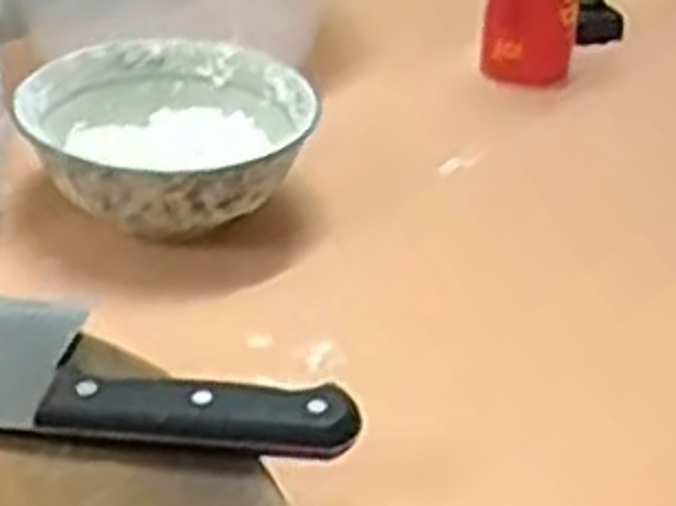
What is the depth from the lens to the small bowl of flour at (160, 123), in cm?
66.0
